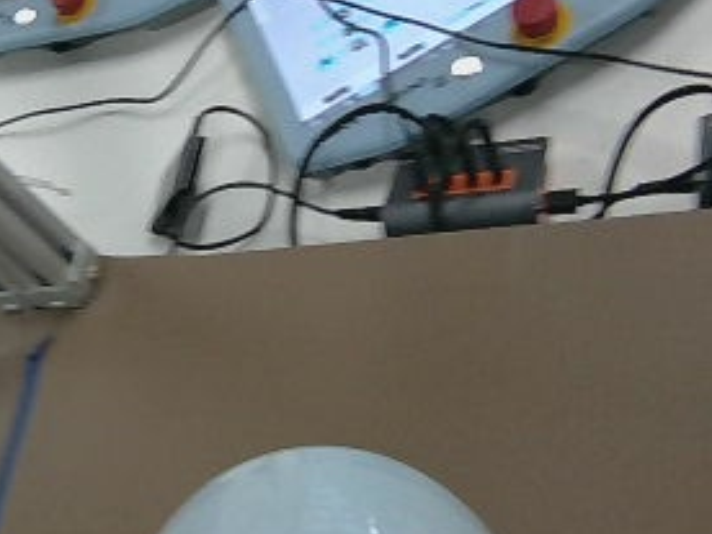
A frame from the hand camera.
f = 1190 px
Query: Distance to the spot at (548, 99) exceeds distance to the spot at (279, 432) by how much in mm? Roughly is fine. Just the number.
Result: 163
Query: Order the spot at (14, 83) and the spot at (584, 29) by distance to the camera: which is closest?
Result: spot at (584, 29)
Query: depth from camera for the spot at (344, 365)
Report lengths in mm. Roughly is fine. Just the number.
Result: 578
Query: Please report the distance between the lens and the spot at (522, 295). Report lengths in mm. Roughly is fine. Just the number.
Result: 563
